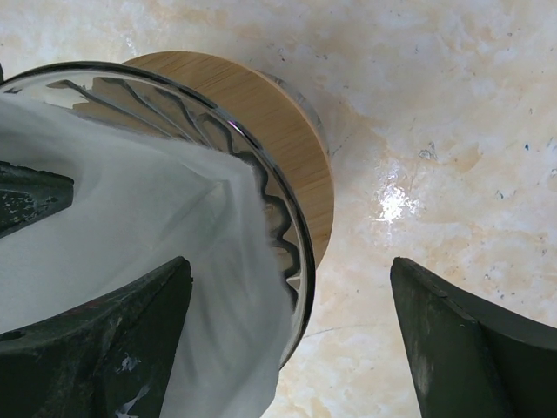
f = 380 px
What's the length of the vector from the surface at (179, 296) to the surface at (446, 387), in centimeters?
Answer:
8.9
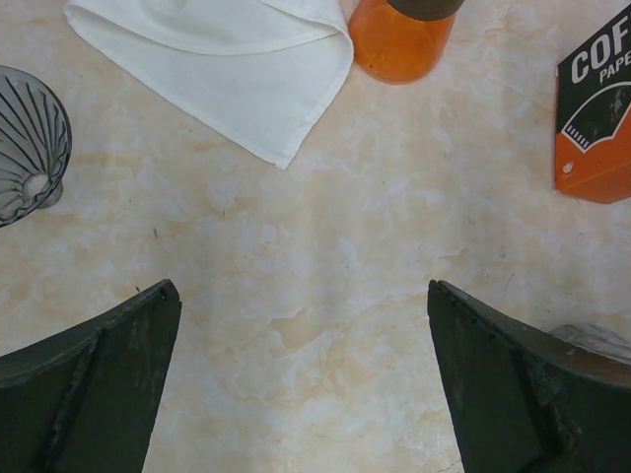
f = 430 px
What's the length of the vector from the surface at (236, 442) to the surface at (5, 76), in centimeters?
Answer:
29.4
